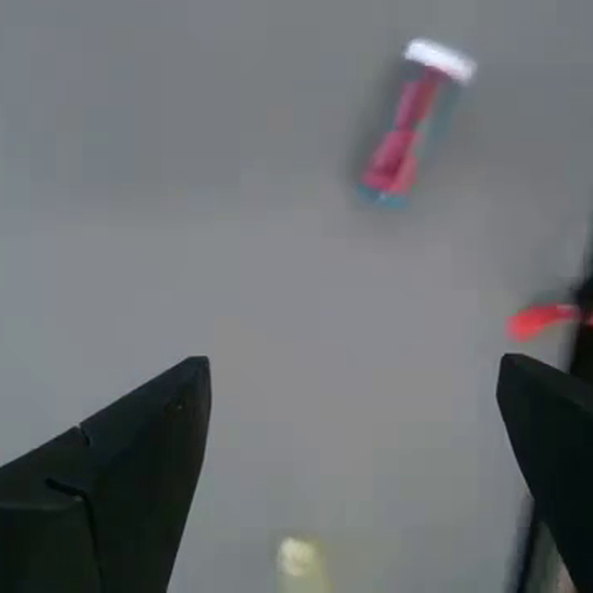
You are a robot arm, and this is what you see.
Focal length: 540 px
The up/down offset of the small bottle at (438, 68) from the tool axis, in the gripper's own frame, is 0.065m up.
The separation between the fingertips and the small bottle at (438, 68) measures 0.159m.
